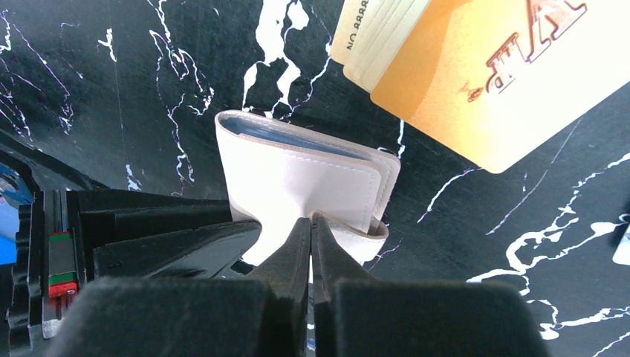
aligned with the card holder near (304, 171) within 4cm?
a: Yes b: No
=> a
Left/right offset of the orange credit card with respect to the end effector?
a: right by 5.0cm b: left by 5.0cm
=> a
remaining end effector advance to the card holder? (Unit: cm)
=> 1.1cm
